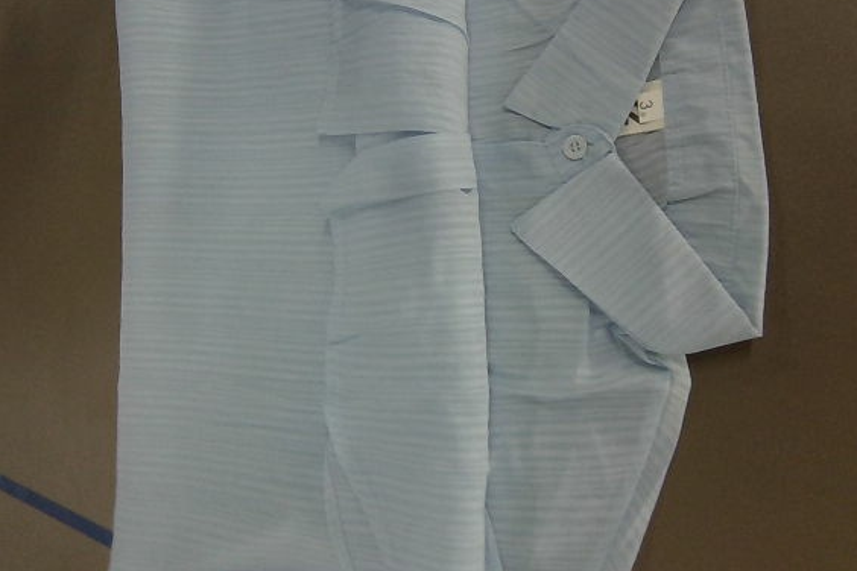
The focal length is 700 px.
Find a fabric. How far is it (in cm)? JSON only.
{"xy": [420, 292], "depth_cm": 33.7}
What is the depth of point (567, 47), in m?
0.357
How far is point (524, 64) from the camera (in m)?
0.367
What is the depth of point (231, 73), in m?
0.418
